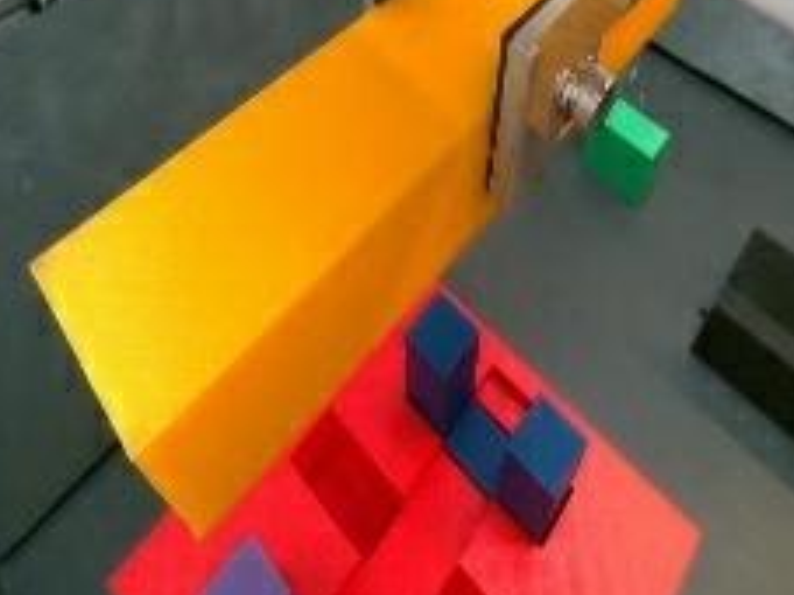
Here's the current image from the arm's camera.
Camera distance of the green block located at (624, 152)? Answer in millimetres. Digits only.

467

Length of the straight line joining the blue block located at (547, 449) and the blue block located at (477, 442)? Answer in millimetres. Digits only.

77

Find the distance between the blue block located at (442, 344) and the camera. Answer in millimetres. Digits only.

296

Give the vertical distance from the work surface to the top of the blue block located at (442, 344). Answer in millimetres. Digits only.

108

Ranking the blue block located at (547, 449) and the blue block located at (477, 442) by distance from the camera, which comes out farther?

blue block located at (477, 442)

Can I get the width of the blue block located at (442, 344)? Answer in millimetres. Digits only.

37

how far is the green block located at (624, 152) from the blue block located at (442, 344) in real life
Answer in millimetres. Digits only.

255

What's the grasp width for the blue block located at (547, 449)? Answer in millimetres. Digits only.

29

